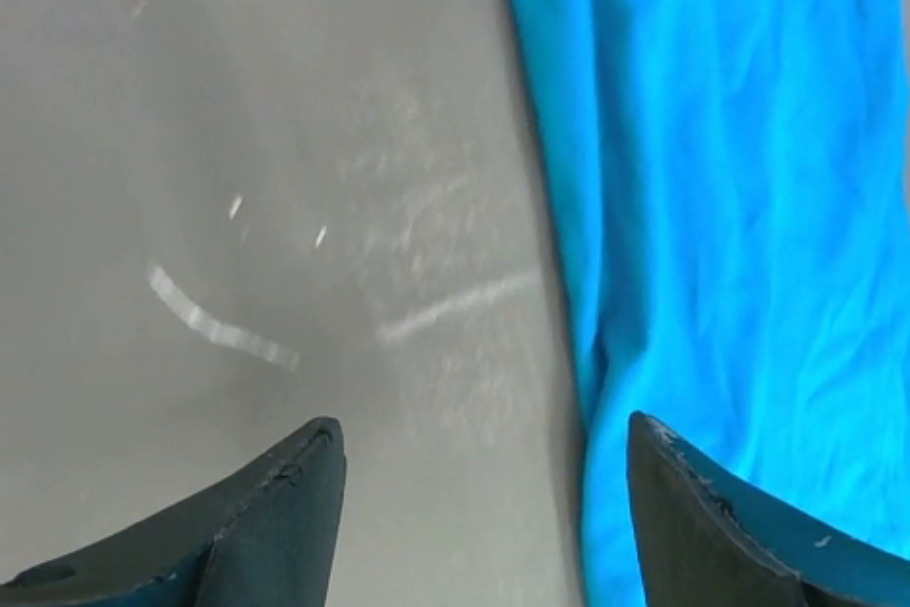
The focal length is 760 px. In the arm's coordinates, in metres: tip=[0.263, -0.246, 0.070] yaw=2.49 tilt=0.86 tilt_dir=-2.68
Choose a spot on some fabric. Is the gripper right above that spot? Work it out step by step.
Fabric: at (710, 16)
Spot straight below the gripper: (386, 387)
Gap right in the picture ≈ 0.088 m
Gap up in the picture ≈ 0.100 m
Picture right, in the arm's axes = (cos(yaw), sin(yaw)) = (cos(2.49), sin(2.49)) = (-0.795, 0.606)
Picture up, in the arm's axes = (-sin(yaw), cos(yaw)) = (-0.606, -0.795)
Move = gap right · picture right + gap up · picture up = 0.088 · (-0.795, 0.606) + 0.100 · (-0.606, -0.795) = (-0.131, -0.026) m
Target = tip + move = (0.263, -0.246) + (-0.131, -0.026) = (0.132, -0.272) m
Distance to move = √((-0.131)² + (-0.026)²) = 0.134 m
Lined up (within 0.02 m)? 0.134 ≥ 0.02, so no
